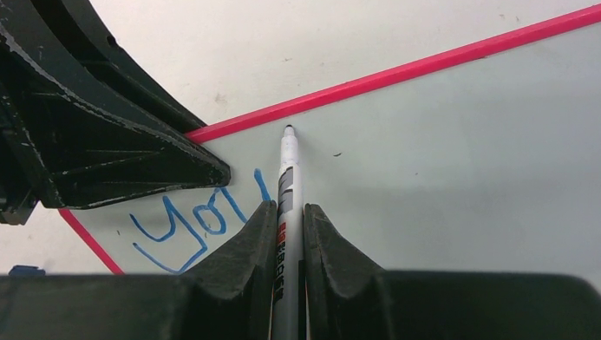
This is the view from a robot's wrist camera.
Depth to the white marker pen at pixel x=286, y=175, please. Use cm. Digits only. 15.3
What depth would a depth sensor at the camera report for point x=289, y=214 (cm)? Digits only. 13.3
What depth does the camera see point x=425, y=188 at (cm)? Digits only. 20.6
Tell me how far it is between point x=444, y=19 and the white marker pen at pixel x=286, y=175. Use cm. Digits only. 39.3
